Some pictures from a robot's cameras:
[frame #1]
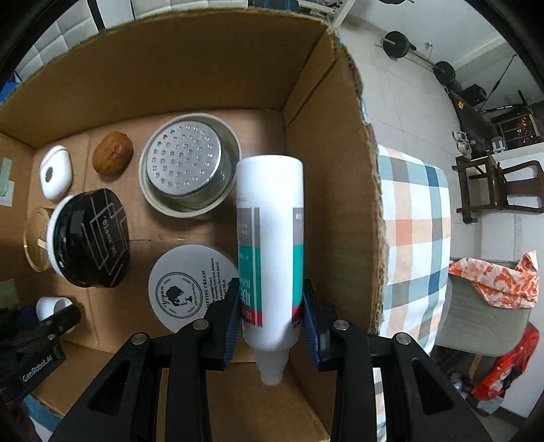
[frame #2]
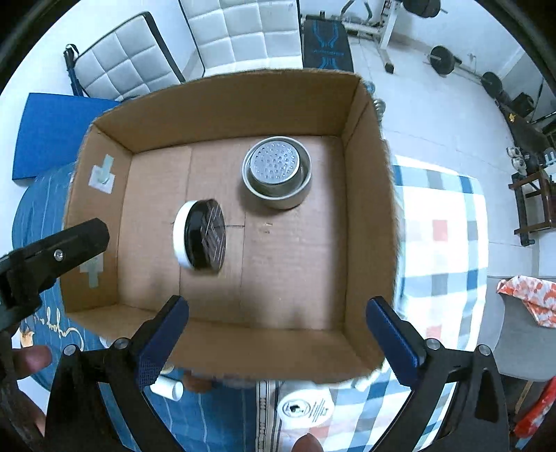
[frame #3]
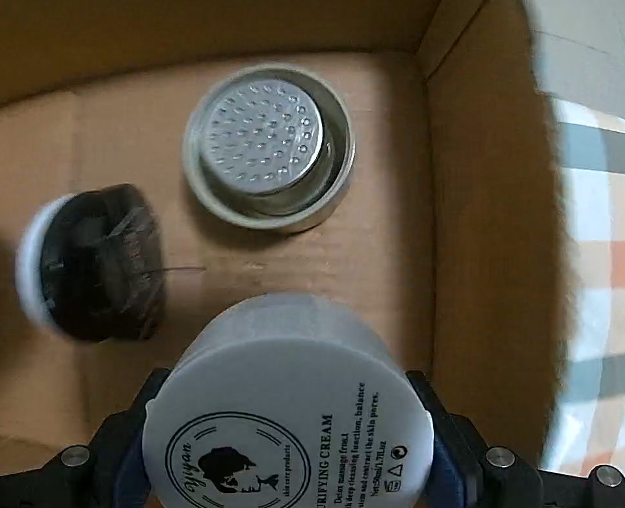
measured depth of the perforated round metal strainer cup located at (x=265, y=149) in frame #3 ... 5.7 in
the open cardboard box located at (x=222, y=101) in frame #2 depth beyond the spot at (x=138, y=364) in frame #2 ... 5.4 in
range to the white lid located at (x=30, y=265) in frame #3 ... 5.4 in
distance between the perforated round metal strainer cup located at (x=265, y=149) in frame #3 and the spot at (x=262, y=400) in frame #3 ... 3.8 in
